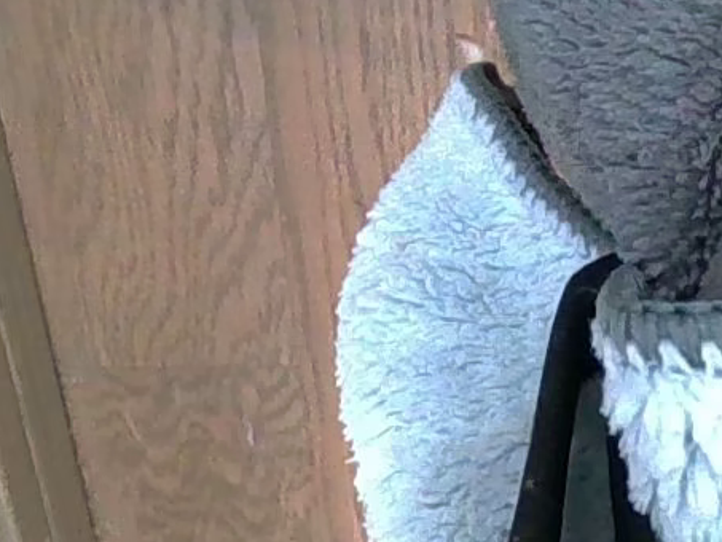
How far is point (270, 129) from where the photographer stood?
47.5cm

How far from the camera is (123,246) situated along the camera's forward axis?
507 millimetres

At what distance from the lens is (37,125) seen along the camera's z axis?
19.35 inches

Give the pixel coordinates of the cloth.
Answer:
[681, 70]

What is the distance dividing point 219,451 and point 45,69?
0.193 m

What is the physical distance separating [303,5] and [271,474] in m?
0.230

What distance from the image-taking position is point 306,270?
1.626 ft

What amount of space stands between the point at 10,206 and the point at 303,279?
5.04 inches

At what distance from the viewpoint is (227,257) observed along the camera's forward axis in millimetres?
500

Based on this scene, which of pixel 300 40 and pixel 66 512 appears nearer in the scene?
pixel 300 40

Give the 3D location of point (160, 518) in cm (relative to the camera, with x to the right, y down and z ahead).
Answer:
(-10.0, 12.8, 55.9)

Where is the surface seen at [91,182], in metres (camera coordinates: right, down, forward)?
(-0.115, -0.038, 0.497)

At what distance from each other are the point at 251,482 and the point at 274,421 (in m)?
0.038

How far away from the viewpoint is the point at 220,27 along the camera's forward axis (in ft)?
1.518

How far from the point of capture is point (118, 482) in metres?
0.554

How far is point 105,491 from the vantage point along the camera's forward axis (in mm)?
558
